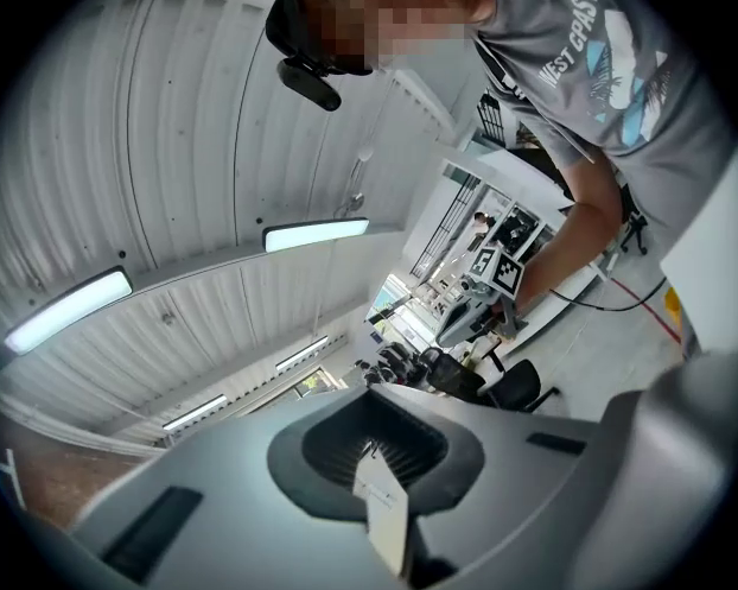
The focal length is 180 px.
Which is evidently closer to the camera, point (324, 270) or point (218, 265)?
point (218, 265)

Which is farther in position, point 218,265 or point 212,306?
point 212,306

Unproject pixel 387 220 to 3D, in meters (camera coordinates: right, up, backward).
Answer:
(0.344, 1.418, -3.231)

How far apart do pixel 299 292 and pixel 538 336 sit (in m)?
3.638

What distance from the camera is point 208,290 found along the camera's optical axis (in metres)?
1.510

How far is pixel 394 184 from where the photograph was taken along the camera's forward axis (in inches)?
103.04

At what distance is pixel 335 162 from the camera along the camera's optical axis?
165.9 cm

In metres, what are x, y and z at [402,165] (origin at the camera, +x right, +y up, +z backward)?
(0.515, 2.012, -2.405)

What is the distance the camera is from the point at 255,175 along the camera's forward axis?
1196 millimetres

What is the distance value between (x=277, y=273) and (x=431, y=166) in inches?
117.60

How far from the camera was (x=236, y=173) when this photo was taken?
1.072 meters

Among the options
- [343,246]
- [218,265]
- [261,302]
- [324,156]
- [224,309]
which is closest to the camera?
[218,265]

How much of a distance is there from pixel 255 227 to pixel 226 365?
2.382 meters

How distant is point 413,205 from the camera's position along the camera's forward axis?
10.217 ft

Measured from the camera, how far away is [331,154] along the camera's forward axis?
1.565 m

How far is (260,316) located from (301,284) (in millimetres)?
797

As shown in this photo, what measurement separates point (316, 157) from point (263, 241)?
992mm

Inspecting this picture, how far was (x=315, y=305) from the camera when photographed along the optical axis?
346.0 centimetres

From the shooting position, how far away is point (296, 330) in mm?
3359

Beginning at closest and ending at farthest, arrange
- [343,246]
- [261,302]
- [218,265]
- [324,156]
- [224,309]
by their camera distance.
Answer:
[218,265], [324,156], [224,309], [261,302], [343,246]

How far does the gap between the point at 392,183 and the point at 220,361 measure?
12.860 feet

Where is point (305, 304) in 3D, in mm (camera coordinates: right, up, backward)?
(-1157, -172, -3160)

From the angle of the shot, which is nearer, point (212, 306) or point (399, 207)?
point (212, 306)
